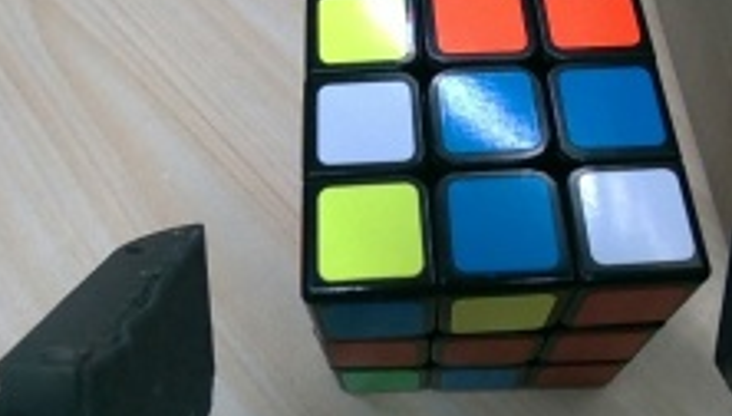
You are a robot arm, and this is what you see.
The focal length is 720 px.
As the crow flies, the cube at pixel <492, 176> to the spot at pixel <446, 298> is 2 centimeters.
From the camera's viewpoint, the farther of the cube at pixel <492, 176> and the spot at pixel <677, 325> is the spot at pixel <677, 325>.
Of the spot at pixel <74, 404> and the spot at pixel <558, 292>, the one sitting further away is the spot at pixel <558, 292>.
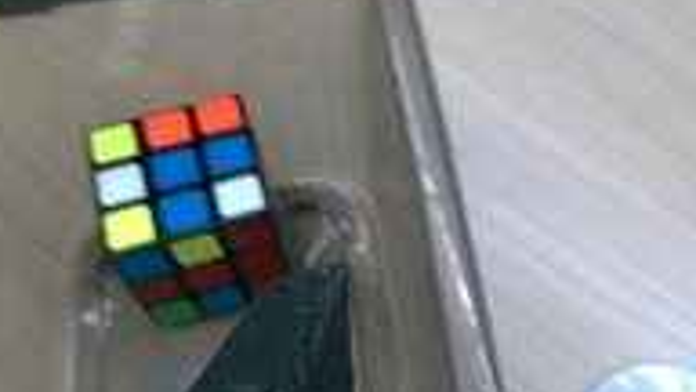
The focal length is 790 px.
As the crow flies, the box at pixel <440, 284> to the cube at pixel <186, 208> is 12 centimeters.
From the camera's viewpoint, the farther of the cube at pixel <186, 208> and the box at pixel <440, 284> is the cube.
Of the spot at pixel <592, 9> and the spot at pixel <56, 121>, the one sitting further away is the spot at pixel <592, 9>.
